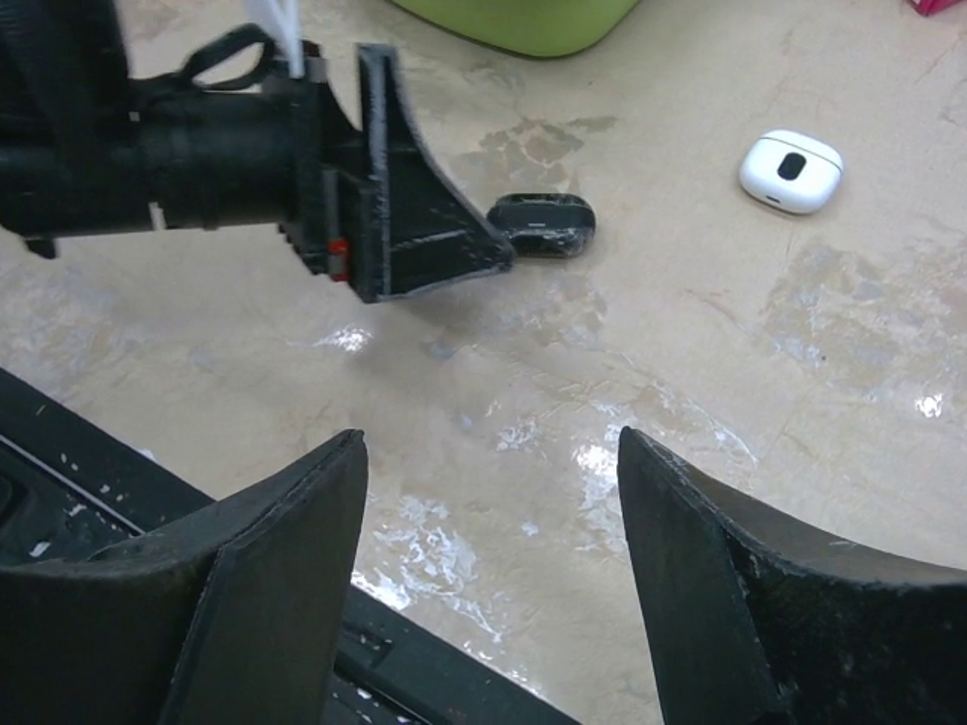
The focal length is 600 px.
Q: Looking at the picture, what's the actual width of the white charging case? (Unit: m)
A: ~0.052 m
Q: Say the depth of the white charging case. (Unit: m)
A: ~0.340 m
